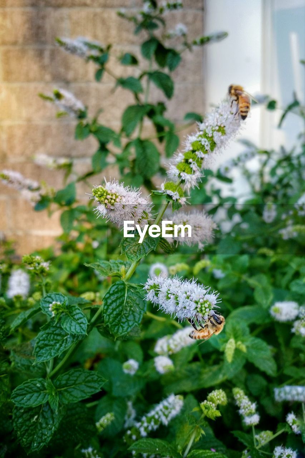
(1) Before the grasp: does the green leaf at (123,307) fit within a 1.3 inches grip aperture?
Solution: yep
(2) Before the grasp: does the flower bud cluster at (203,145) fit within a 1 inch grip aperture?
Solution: yep
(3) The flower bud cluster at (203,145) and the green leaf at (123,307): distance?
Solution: ~3.3 inches
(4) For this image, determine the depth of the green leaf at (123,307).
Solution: ~9.7 inches
